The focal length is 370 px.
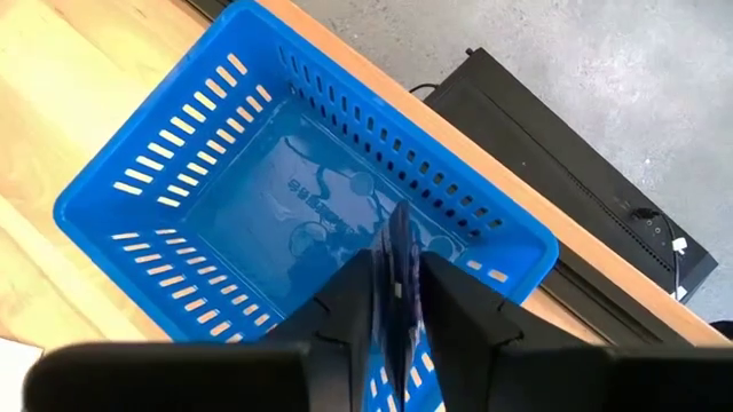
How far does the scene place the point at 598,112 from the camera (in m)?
0.98

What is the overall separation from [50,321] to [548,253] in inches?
9.46

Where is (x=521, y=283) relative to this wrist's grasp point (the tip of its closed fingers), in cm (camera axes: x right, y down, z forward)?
(4.3, 0.9, 1.8)

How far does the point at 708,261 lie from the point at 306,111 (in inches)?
23.48

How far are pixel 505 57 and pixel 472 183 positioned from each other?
1017 millimetres

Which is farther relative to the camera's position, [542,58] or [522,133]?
[542,58]

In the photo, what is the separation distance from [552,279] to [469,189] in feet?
0.25

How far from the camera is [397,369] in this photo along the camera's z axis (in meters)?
0.09

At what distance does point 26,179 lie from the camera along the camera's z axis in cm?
20.3

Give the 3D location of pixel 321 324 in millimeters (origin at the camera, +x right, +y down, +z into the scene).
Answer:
(-7, 21, 64)

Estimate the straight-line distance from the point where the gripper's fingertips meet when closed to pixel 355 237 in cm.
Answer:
8.0

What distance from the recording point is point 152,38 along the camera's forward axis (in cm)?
20.8

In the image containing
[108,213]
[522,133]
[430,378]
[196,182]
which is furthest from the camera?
[522,133]

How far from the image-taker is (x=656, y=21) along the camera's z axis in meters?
1.00

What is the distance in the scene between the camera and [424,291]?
98mm

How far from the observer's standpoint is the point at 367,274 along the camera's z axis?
8.8 cm

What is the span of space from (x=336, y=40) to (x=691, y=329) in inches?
8.78

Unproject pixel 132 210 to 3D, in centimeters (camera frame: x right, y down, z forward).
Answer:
(-10.4, 0.3, 16.5)

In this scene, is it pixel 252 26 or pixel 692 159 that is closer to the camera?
pixel 252 26

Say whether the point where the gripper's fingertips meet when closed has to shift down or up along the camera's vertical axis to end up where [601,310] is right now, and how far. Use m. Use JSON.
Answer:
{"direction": "down", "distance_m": 0.031}

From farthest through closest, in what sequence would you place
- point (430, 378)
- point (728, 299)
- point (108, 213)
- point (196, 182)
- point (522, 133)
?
point (728, 299) > point (522, 133) > point (196, 182) > point (108, 213) > point (430, 378)

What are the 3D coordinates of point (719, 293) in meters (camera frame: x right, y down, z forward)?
(0.881, 0.221, 0.915)

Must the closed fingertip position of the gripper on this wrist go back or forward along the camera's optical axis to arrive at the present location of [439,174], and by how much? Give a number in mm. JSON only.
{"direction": "forward", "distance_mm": 41}

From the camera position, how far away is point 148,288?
0.14 metres

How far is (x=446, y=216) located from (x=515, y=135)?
1.343 feet

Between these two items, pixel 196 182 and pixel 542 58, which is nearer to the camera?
pixel 196 182

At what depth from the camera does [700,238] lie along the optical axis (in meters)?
0.93
